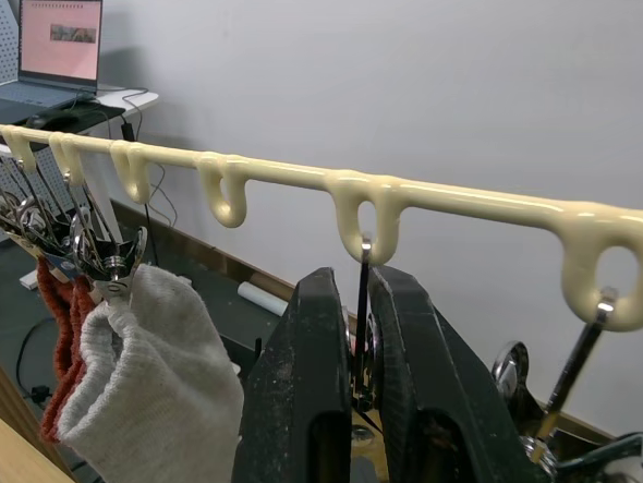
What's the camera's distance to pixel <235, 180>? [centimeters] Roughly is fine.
10 cm
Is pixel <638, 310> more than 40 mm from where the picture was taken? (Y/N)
Y
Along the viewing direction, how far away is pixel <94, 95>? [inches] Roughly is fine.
42 in
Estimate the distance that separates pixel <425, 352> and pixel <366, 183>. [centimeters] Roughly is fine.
4 cm
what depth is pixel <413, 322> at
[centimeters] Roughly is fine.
7 cm
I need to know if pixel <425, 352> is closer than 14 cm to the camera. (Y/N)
Y
